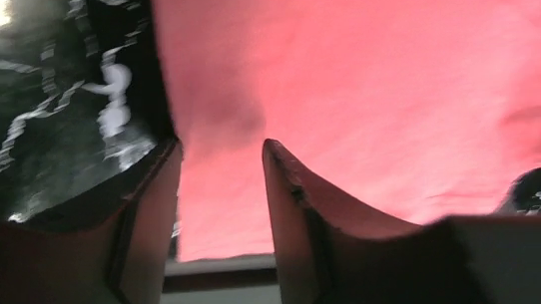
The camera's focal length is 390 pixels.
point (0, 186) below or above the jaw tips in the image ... below
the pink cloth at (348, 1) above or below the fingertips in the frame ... above
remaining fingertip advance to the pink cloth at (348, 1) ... 0.028 m
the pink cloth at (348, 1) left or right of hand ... right
